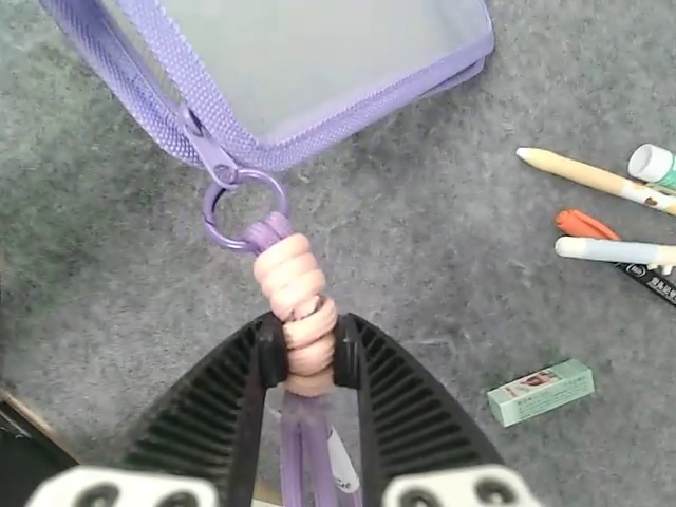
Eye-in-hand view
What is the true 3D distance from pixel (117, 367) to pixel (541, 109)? roughly 28.5 cm
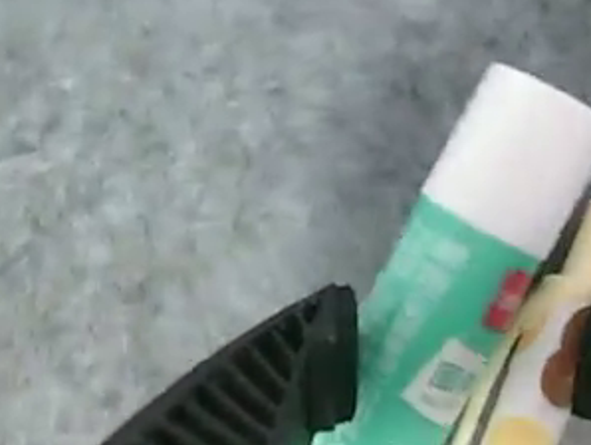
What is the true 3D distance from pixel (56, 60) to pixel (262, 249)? roughly 4.8 cm
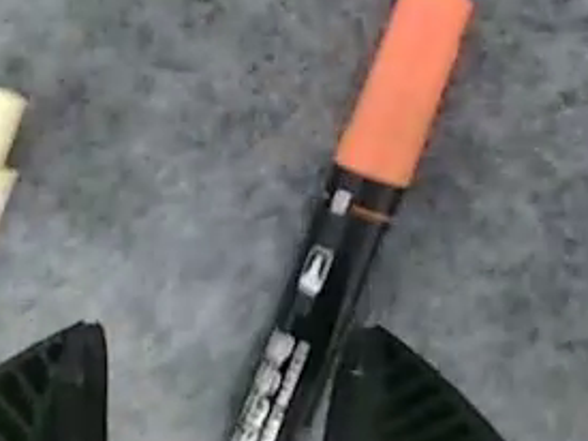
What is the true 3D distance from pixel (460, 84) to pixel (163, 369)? roughly 6.1 cm
